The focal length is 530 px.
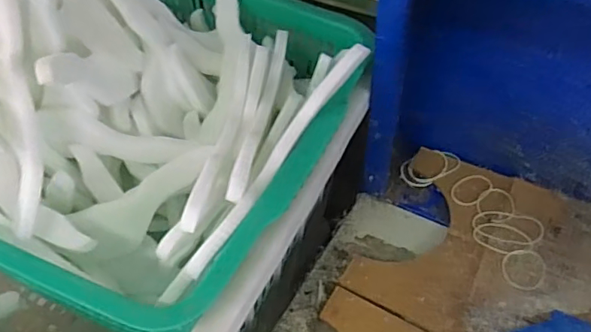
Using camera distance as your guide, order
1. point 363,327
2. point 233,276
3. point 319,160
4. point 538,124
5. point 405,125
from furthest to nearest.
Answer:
point 405,125 > point 538,124 > point 363,327 > point 319,160 > point 233,276

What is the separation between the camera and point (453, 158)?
697 mm

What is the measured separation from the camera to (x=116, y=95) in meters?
0.551

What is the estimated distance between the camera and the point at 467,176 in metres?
0.676

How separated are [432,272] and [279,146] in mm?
243

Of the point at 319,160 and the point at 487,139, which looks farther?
the point at 487,139

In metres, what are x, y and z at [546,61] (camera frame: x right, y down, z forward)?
(0.264, -0.110, 0.554)

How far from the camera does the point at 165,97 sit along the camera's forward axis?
22.49 inches

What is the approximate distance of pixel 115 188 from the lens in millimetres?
539

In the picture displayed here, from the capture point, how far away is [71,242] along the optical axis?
0.474m

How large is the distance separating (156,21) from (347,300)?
14.84 inches

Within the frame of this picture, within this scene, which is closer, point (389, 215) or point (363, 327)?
point (363, 327)

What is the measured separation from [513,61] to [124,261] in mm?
464

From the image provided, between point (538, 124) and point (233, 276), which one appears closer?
point (233, 276)

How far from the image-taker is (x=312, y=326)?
1.824 feet

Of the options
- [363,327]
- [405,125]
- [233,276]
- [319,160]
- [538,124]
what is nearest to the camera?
[233,276]

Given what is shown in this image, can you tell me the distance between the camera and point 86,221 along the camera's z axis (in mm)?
519

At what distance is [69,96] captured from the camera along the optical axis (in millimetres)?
518

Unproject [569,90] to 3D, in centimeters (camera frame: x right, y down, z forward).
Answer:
(28.9, -8.0, 55.5)

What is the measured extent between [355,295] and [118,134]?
29.9 centimetres

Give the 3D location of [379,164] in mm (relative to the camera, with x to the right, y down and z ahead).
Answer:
(103, -2, 646)

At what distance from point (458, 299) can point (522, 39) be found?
0.285 m

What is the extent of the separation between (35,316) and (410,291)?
540 mm
